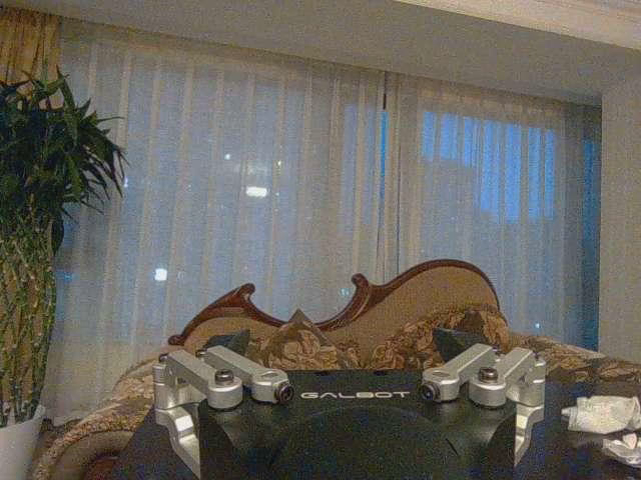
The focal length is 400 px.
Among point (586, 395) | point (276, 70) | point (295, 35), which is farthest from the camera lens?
point (276, 70)

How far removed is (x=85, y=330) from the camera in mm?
2328

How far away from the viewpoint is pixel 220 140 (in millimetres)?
2552

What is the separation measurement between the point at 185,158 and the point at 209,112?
13.36 inches

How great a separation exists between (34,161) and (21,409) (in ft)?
3.411

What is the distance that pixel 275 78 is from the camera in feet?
8.630

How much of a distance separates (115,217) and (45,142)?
869mm

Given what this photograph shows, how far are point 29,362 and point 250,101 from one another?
6.218 ft

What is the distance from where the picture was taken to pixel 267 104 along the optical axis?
261.6cm

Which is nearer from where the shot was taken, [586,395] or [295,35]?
[586,395]

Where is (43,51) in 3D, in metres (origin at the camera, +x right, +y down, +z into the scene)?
(-1.588, -1.107, 2.232)

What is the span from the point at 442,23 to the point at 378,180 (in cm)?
104.6

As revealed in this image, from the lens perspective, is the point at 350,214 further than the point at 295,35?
Yes

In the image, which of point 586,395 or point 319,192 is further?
point 319,192

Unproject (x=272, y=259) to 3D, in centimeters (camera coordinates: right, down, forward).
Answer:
(-32.4, 9.4, 261.2)

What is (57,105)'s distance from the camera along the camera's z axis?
224.5cm

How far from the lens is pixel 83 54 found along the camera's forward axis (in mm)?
2397

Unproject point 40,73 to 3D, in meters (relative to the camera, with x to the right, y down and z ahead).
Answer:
(-1.592, -0.974, 2.214)

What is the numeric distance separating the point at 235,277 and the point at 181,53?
1.485 m

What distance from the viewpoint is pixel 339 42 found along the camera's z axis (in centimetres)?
226.1

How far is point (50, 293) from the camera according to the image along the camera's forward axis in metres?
1.734

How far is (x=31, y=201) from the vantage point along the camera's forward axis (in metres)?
1.603

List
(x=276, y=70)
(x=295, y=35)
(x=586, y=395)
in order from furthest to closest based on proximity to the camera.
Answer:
(x=276, y=70), (x=295, y=35), (x=586, y=395)
